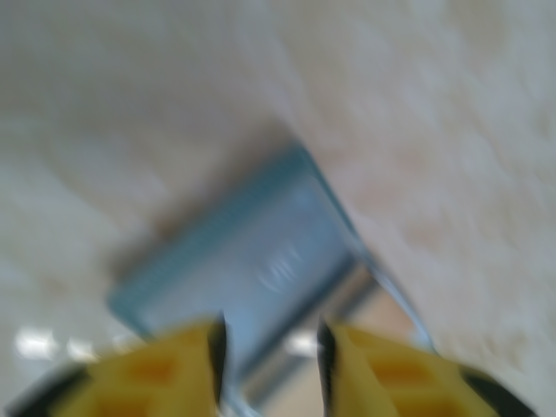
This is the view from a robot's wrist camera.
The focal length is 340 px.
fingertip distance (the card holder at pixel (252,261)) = 59mm
